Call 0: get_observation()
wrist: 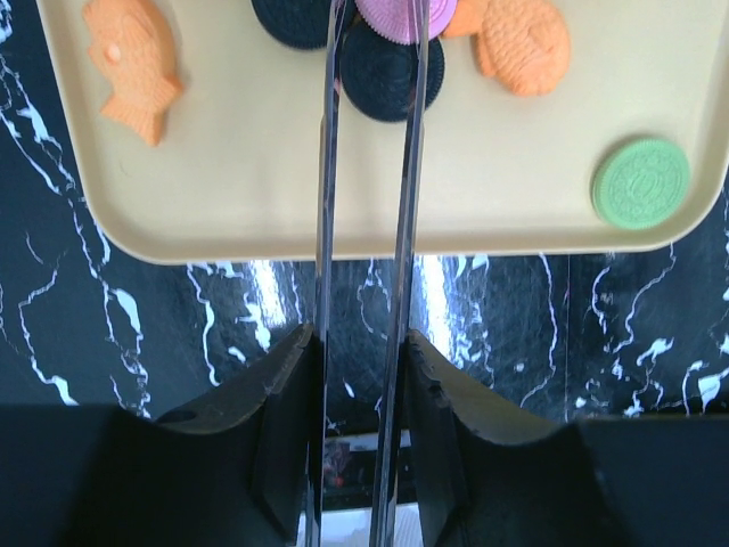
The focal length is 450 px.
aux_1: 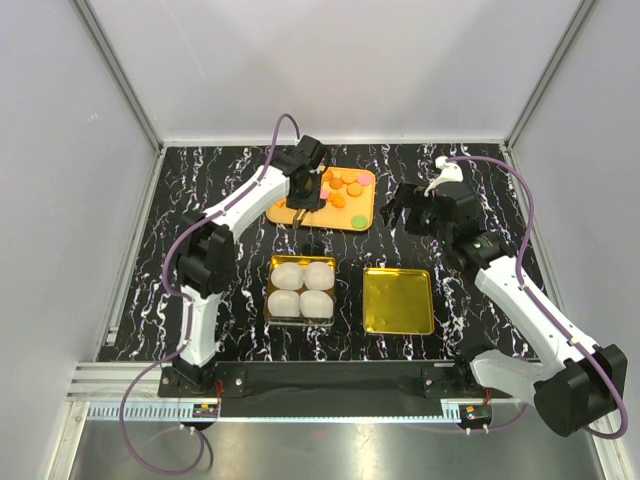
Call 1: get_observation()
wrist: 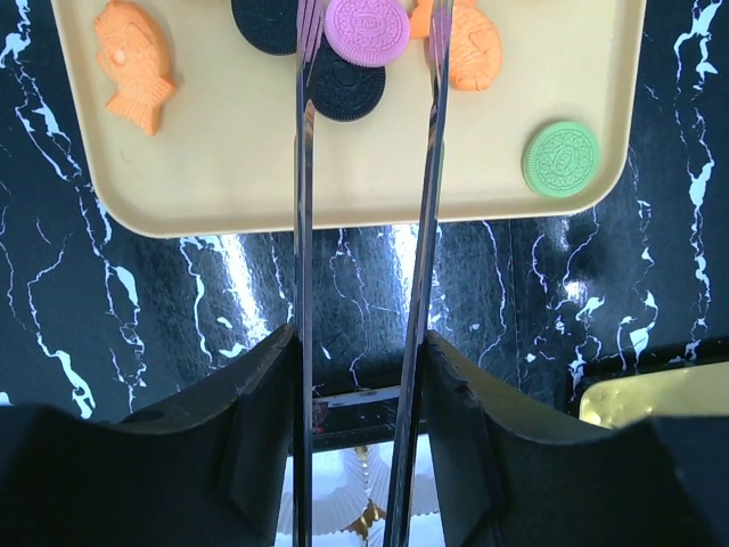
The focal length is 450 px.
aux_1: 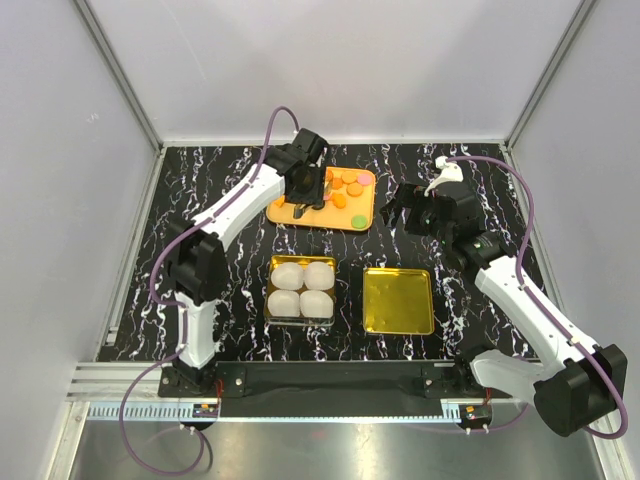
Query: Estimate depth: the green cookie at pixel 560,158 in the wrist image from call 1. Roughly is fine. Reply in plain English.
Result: Approximately 26 cm.
